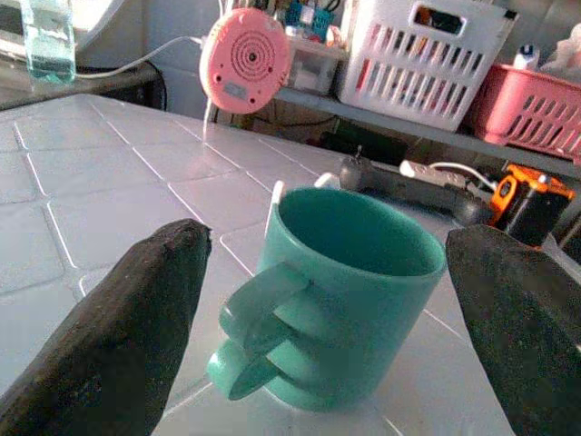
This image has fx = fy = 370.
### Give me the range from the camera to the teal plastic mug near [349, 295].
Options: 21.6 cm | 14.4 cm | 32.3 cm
14.4 cm

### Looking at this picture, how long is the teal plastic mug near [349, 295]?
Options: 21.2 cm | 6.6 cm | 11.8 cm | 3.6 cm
11.8 cm

